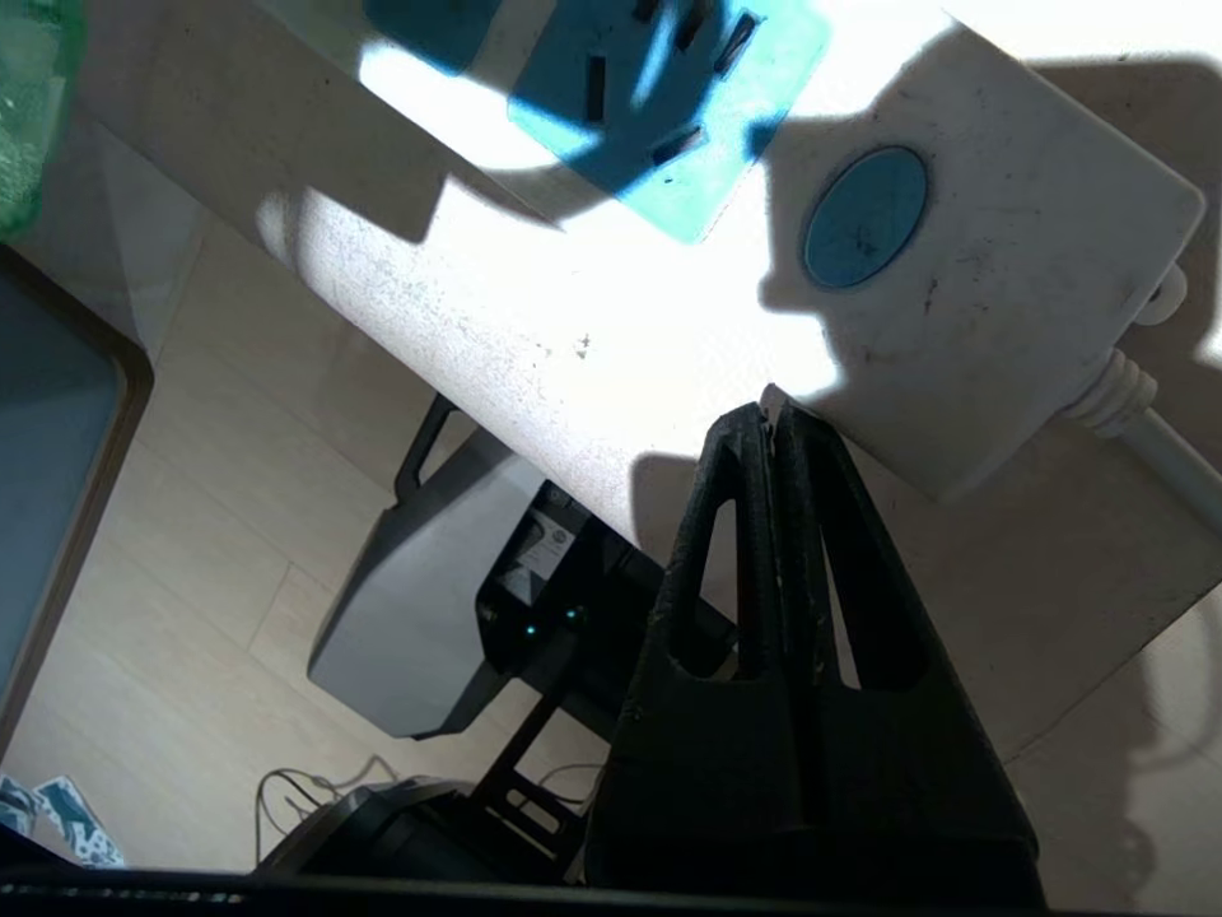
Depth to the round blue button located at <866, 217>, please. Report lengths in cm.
11.3
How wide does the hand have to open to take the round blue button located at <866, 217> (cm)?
1.4
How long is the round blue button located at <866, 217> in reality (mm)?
21
